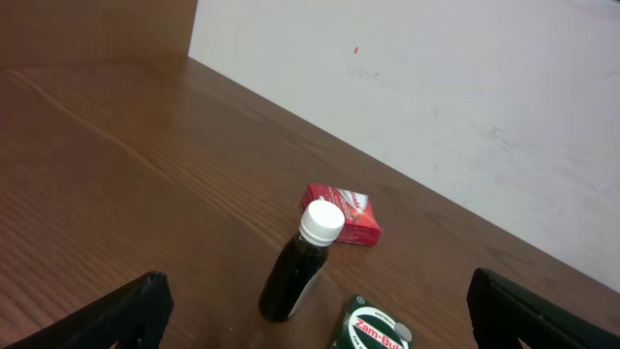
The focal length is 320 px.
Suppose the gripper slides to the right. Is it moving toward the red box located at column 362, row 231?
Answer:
Yes.
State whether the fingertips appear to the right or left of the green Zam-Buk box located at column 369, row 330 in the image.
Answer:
Left.
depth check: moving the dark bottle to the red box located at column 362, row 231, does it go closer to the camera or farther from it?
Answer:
Farther.
